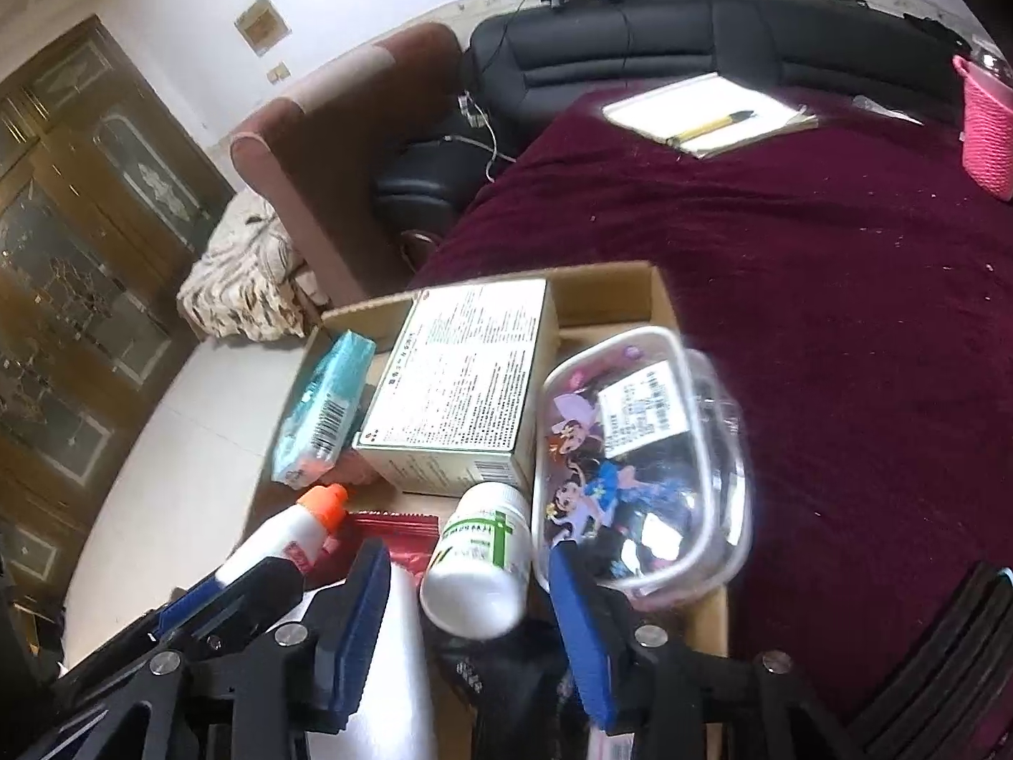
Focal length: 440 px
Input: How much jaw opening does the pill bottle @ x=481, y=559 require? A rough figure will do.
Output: 3 centimeters.
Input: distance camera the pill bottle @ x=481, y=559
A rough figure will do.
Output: 14 centimeters.
